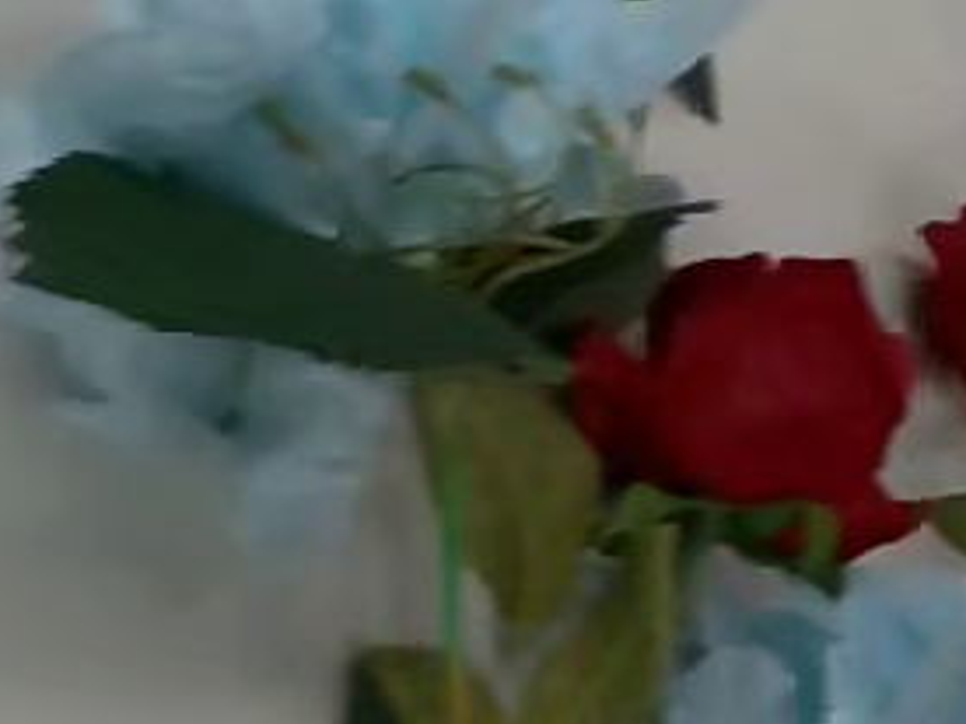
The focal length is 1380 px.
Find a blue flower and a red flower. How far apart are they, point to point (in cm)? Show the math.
Blue flower: pixel (383, 19), depth: about 23.7 cm
Red flower: pixel (757, 382), depth: about 30.7 cm
Gap in the image plane: about 9.3 cm
Depth gap = 30.7 - 23.7 = 7.0 cm
Total distance = sqrt(gap in the image plane^2 + depth gap^2) = sqrt(9.3^2 + 7.0^2) = 11.6 cm
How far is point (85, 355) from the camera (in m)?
0.263
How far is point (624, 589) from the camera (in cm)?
30.4
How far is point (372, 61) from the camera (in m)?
0.238
